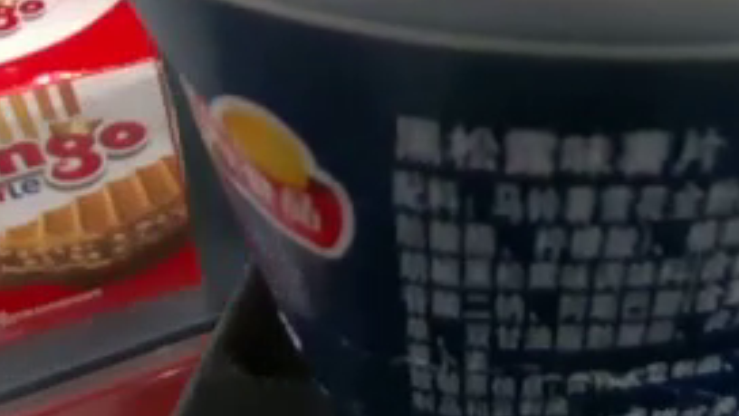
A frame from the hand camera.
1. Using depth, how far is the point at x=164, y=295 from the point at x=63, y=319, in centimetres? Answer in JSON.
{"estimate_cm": 4}
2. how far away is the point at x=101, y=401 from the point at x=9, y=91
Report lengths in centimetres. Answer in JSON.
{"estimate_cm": 16}
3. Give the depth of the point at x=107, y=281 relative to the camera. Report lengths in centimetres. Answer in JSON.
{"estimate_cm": 37}
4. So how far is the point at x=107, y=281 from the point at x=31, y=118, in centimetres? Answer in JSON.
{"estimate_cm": 10}
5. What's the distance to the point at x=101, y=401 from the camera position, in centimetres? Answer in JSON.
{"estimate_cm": 38}
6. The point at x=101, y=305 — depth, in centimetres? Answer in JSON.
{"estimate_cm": 39}
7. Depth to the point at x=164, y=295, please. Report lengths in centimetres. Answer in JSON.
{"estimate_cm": 39}
